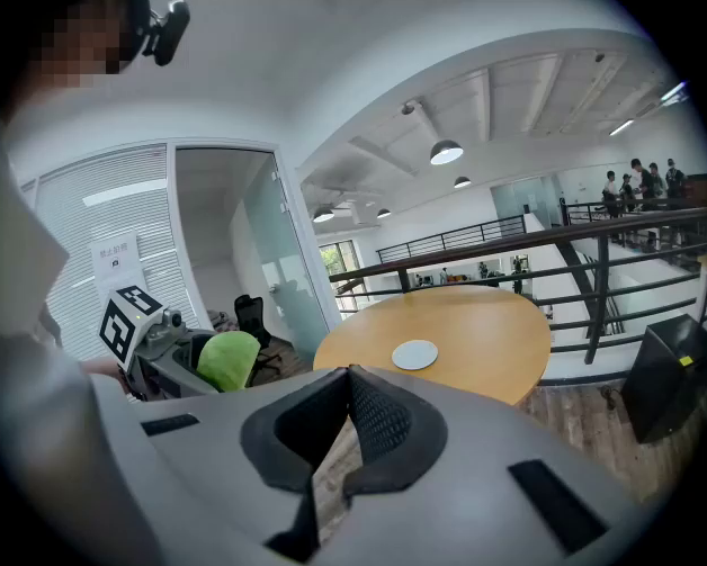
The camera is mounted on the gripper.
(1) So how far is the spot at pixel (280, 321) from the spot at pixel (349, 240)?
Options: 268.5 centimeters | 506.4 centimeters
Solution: 506.4 centimeters
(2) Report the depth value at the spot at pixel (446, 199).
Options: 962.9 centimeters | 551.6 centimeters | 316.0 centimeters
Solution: 551.6 centimeters
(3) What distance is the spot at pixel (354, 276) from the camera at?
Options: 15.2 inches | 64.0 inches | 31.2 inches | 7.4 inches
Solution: 64.0 inches
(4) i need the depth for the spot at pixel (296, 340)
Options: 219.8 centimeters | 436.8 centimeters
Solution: 219.8 centimeters
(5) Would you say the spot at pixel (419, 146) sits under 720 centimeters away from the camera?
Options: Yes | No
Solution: Yes
